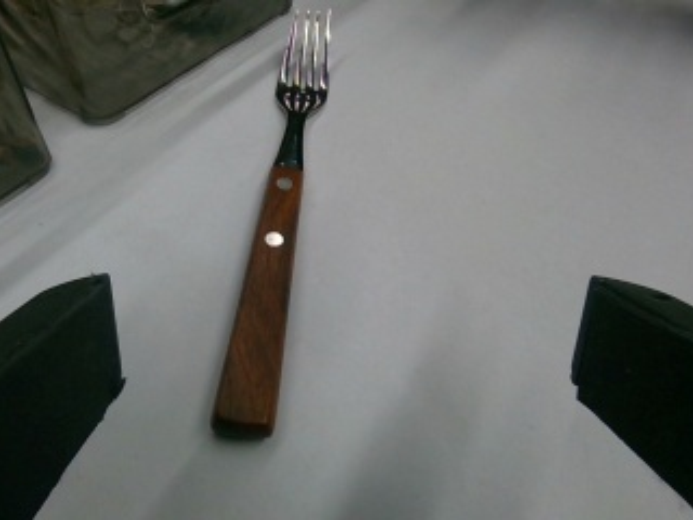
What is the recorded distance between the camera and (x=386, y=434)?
13.2 centimetres

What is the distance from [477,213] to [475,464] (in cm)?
9.7

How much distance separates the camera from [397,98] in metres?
0.234

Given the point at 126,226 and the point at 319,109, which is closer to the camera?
the point at 126,226

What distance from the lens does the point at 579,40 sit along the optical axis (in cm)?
30.2

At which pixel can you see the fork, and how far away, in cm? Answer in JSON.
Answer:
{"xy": [273, 271], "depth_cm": 14.7}

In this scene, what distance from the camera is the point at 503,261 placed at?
17.8 cm

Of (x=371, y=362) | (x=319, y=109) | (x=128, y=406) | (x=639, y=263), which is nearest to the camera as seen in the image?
(x=128, y=406)

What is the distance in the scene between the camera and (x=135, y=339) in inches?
5.33

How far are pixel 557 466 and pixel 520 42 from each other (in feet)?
0.816

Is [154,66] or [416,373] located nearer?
[416,373]

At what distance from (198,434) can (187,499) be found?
0.052 ft

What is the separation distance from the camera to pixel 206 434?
4.83 inches

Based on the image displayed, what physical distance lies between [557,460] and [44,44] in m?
0.221

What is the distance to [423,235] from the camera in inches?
7.09

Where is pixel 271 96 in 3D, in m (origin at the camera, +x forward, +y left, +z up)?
(0.219, 0.036, 0.077)

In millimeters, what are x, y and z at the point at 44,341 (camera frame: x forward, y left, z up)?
(61, 42, -11)

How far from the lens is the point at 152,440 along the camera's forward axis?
119 millimetres
